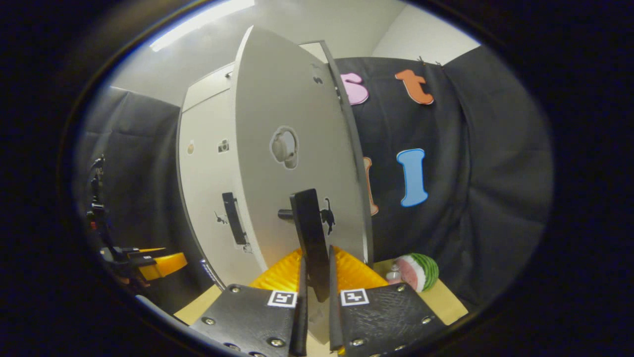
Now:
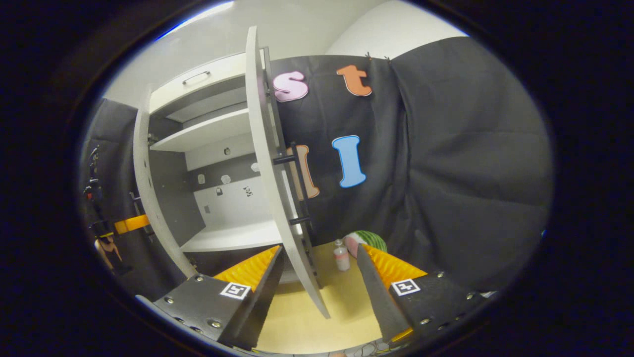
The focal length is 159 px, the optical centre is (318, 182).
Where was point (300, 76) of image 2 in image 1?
[357, 79]
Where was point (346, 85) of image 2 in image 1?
[407, 91]
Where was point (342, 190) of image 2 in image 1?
[403, 209]
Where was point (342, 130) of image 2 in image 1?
[407, 142]
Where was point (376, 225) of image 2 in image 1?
[430, 247]
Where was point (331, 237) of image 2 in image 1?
[384, 258]
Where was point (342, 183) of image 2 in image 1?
[403, 201]
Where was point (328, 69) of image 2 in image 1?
[386, 73]
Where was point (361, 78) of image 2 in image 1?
[421, 84]
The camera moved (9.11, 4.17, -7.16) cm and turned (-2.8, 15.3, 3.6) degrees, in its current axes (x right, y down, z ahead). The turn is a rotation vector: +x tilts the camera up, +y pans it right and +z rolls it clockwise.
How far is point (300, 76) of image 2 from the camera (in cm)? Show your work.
In image 1: (357, 79)
Lens distortion: too large to triangulate
Depth by eye ≈ 67.3 cm
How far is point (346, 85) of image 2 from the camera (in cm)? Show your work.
In image 1: (407, 91)
Lens distortion: too large to triangulate
Depth by eye ≈ 70.4 cm
